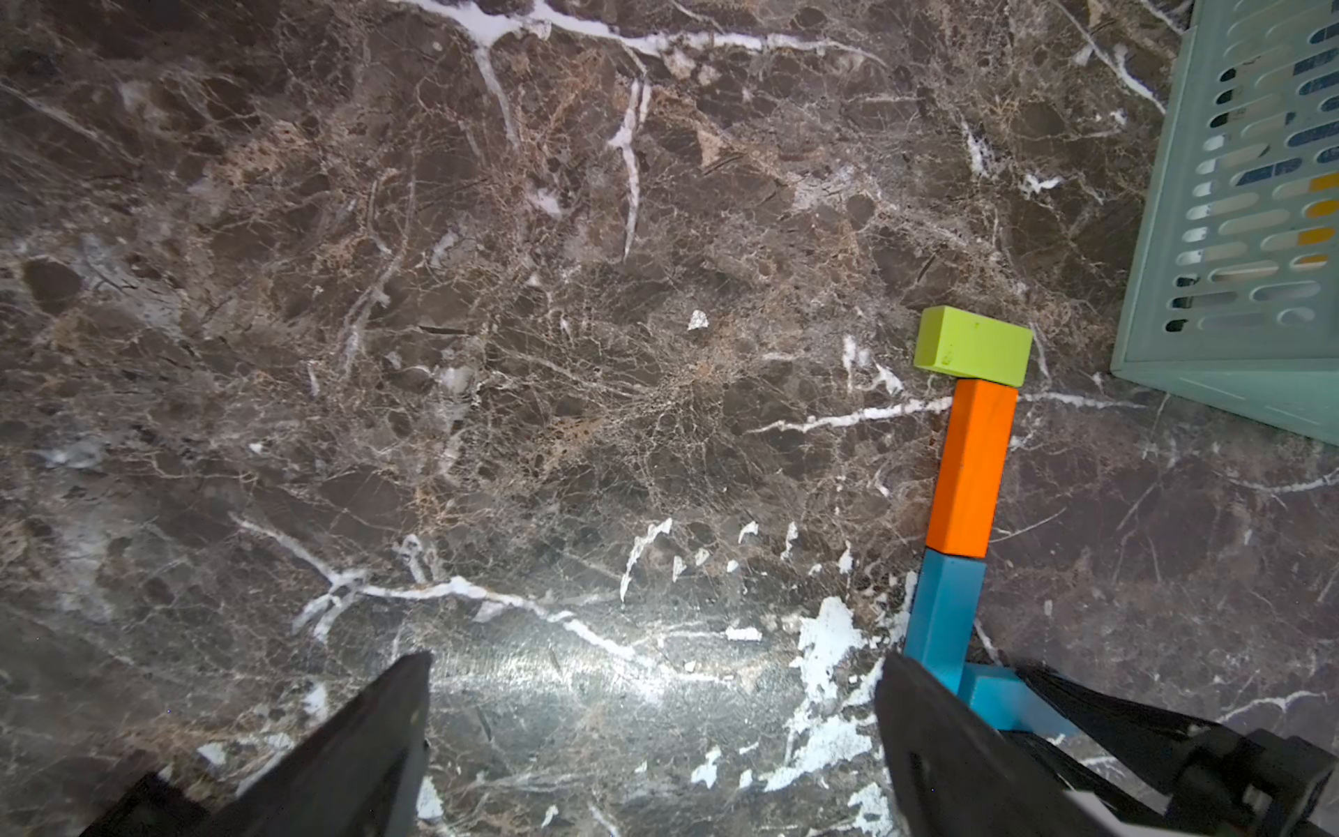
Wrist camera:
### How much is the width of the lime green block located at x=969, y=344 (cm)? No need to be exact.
3 cm

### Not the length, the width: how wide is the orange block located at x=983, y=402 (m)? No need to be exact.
0.03 m

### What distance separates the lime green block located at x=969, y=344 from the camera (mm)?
246 mm

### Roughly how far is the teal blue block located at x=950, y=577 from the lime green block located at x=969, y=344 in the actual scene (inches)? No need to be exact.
5 in

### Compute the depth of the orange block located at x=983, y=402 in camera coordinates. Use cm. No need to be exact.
25 cm

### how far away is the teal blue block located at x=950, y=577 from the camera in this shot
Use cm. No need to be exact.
26 cm

